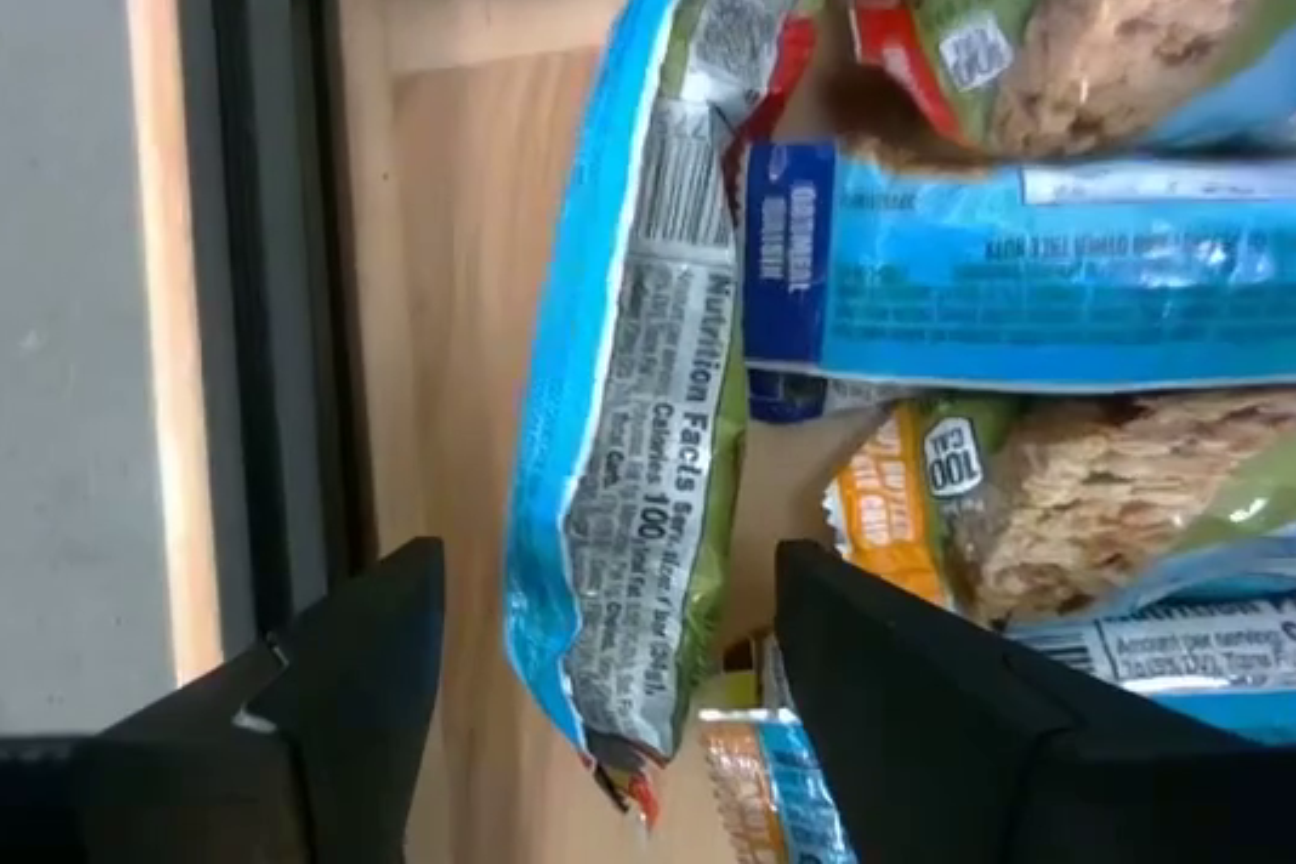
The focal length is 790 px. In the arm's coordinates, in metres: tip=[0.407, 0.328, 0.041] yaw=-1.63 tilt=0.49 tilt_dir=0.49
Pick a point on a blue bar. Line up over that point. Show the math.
Blue bar: pixel (605, 476)
Going straight down, the gripper lands at: (611, 571)
Gap right in the picture ≈ 0.000 m
Gap up in the picture ≈ 0.013 m
Picture right, in the arm's axes = (cos(yaw), sin(yaw)) = (cos(-1.63), sin(-1.63)) = (-0.059, -0.998)
Picture up, in the arm's axes = (-sin(yaw), cos(yaw)) = (0.998, -0.059)
Move = gap right × picture right + gap up × picture up = 0.000 × (-0.059, -0.998) + 0.013 × (0.998, -0.059) = (0.013, -0.001) m
New position = tip + move = (0.407, 0.328) + (0.013, -0.001) = (0.420, 0.327) m
Length of the move = √(0.013² + (-0.001)²) = 0.013 m
Already lined up (within 0.02 m)? 0.013 < 0.02, so yes
